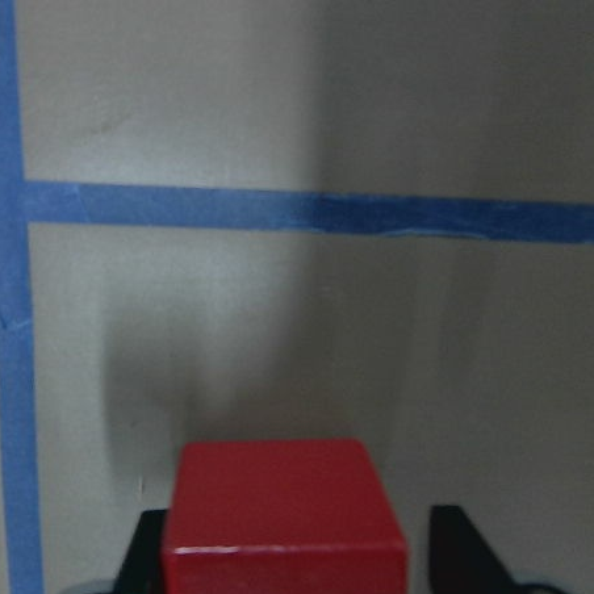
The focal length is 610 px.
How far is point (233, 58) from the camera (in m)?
0.141
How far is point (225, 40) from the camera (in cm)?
14.0
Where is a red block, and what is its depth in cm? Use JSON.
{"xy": [284, 538], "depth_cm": 12.3}
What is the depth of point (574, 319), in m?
0.157
